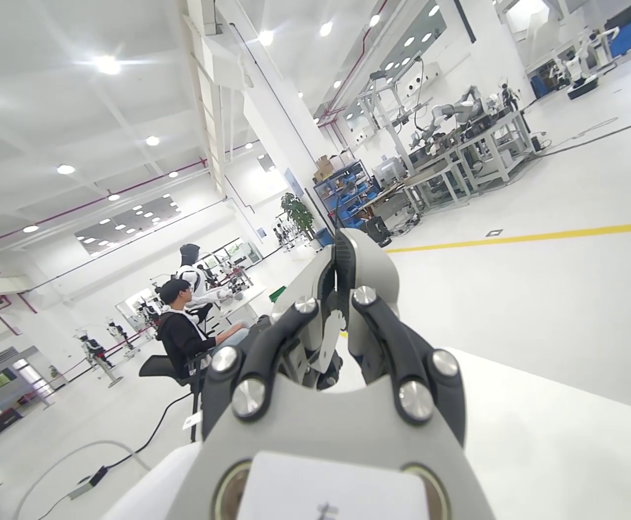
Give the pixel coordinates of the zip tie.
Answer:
(338,214)

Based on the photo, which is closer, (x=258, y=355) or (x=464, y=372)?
(x=258, y=355)

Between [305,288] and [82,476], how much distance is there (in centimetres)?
381.2

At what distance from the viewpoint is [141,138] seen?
466.7 cm

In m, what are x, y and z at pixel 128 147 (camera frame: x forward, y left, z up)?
(4.640, 4.342, 2.013)

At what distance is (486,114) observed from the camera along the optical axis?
3.169 meters

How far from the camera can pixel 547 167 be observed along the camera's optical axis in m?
2.854

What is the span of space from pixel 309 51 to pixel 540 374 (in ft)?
20.104

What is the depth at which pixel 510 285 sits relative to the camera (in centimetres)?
150.8

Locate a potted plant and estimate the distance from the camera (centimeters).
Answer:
(297, 210), 491.1 centimeters

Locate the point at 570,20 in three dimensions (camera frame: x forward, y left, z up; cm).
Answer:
(428.3, -467.8, 442.7)

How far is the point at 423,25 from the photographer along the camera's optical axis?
507.8 centimetres

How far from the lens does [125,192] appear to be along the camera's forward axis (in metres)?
5.437

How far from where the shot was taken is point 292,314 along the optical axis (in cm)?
8.0

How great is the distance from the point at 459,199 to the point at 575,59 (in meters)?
4.216

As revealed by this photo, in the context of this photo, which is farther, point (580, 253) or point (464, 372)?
point (580, 253)

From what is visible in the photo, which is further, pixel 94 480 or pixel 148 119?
pixel 148 119

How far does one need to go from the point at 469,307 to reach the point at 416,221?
2524mm

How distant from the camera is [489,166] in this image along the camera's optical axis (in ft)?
10.814
